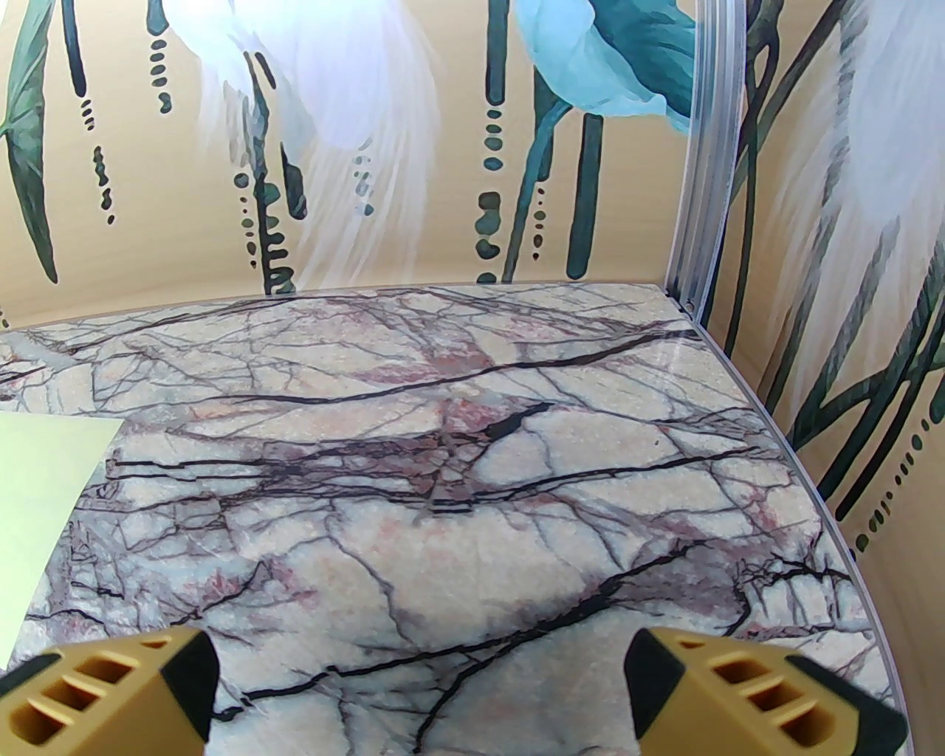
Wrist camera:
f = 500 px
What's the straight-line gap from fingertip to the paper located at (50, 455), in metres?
0.313 metres
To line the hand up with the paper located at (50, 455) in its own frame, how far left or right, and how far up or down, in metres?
0.262 metres left and 0.079 metres down
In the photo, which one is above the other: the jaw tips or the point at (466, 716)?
the jaw tips
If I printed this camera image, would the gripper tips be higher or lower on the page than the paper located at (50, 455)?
lower
